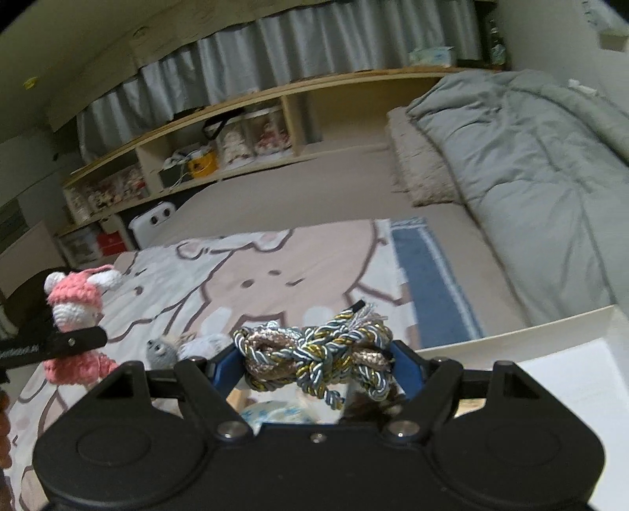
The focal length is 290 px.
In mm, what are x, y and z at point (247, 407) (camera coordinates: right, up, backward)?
(-87, -156, -309)

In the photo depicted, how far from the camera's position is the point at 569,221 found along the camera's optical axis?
1.007ft

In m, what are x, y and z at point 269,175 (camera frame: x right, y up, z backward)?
(-0.187, 0.346, -0.992)

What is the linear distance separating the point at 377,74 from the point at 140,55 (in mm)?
1204

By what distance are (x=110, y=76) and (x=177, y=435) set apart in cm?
184.9

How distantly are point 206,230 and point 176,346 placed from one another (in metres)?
0.419

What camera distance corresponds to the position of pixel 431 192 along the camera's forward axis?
2.139ft

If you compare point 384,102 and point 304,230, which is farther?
point 384,102

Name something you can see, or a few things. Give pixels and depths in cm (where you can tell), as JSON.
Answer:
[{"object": "white box", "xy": [511, 337], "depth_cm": 23.9}, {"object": "wooden shelf", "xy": [244, 130], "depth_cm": 108.0}, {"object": "cord", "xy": [314, 353]}, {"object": "folded grey duvet", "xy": [530, 168], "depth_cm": 42.2}, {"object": "pale yarn ball", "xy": [206, 344], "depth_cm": 35.4}]

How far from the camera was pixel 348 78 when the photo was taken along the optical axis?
0.837 metres

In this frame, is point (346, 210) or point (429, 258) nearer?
point (429, 258)

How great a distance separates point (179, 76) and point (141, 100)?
0.854ft

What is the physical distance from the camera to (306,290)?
18.08 inches

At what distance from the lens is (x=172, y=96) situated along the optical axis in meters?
1.168

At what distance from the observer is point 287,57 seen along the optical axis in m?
1.038

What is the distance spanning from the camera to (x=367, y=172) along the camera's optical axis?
0.861m

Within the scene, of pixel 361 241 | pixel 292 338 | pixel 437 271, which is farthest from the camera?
pixel 361 241

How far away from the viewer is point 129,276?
23.40 inches
